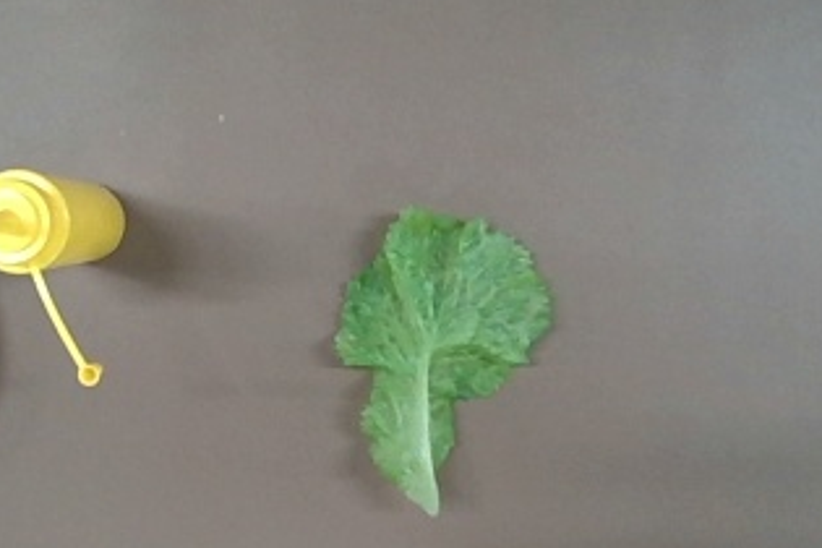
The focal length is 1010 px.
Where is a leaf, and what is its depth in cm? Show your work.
Pixel: (450, 309)
Endpoints: (368, 439), (495, 229)
Apparent size = sqrt((495 - 368)^2 + (439 - 229)^2) = 245 px
Physical size: about 14.3 cm
Depth = focal length * physical size / apparent size = 1010 * 14.3 / 245 = 59.0 cm
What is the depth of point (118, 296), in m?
0.61
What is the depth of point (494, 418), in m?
0.61
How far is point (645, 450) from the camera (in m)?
0.61
